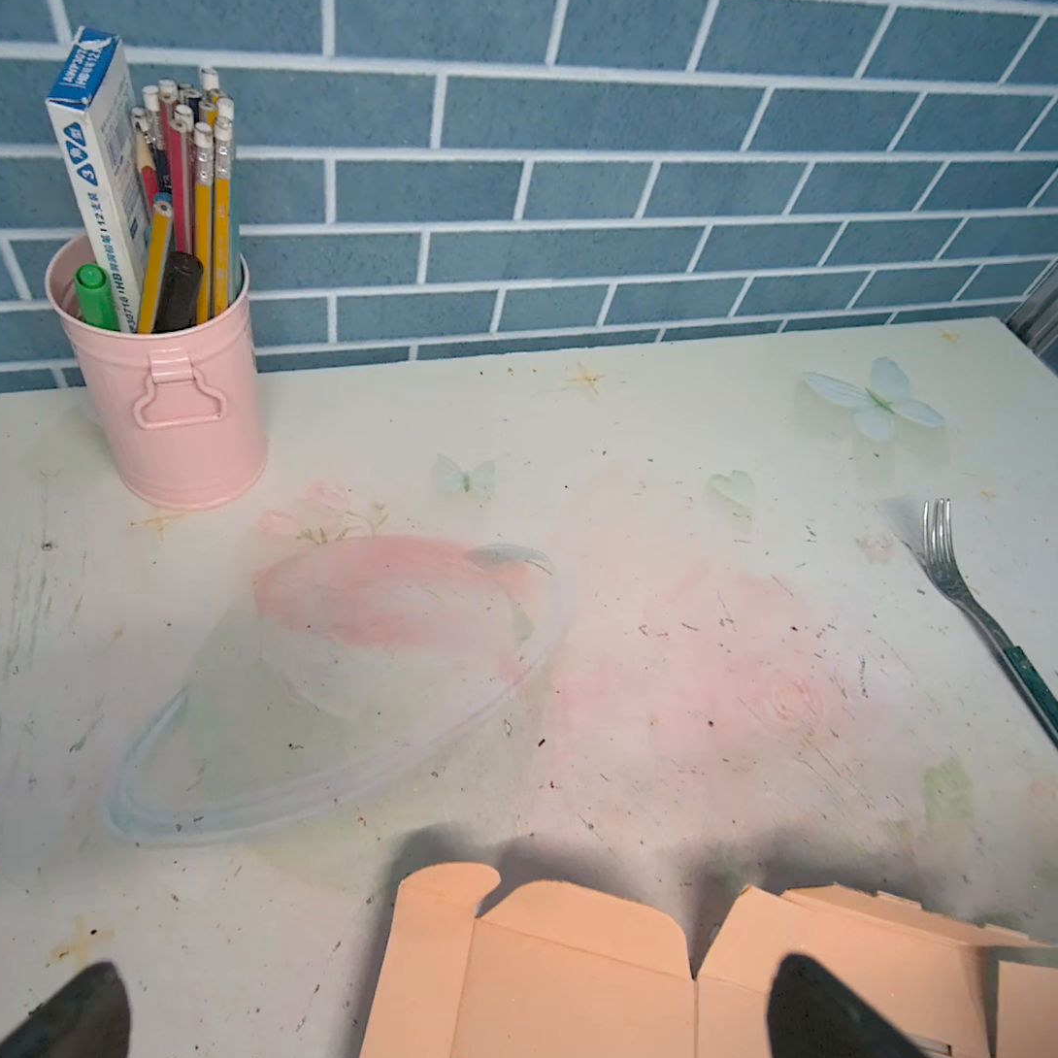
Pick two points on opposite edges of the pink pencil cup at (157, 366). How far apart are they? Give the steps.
Actual span ≈ 8.9 cm
Edges: (91, 393), (251, 330)
Span in the image = √((251 - 91)² + (393 - 330)²) = 172 px
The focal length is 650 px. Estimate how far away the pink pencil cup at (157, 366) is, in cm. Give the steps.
Distance from the camera = focal length × actual span / span in the image = 650 × 8.9 / 172 = 33.6 cm
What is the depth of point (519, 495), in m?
0.449
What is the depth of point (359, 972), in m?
0.292
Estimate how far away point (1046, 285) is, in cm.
65.3
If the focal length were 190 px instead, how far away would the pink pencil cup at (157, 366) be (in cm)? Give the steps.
Distance from the camera = focal length × actual span / span in the image = 190 × 8.9 / 172 = 9.8 cm
